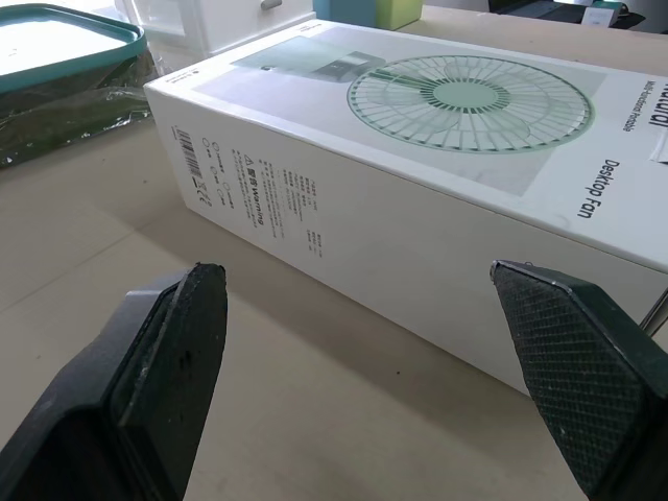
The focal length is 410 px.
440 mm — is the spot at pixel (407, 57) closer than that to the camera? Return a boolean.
true
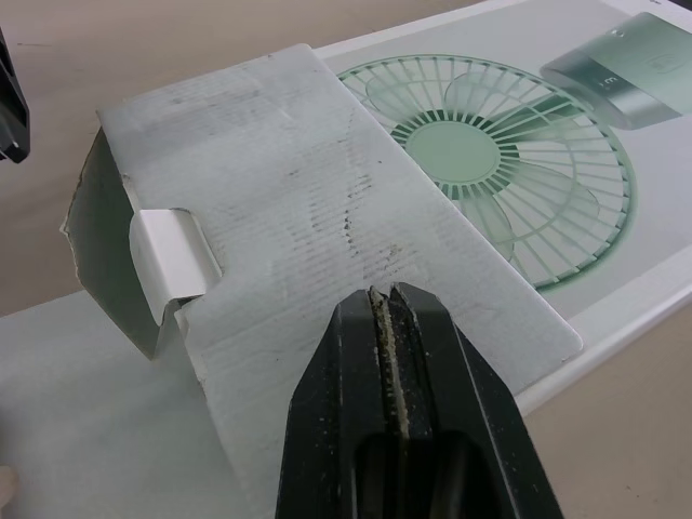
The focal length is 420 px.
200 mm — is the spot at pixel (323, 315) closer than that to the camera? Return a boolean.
true
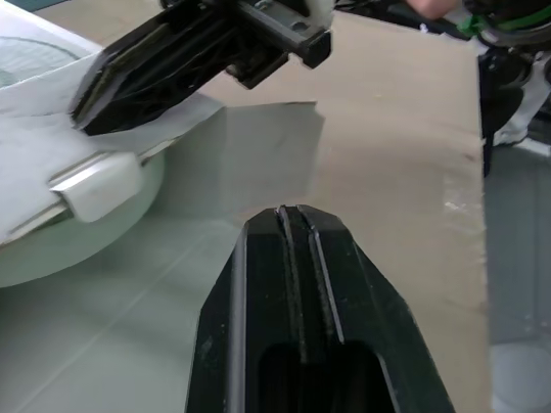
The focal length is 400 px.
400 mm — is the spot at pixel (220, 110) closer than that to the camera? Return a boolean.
true
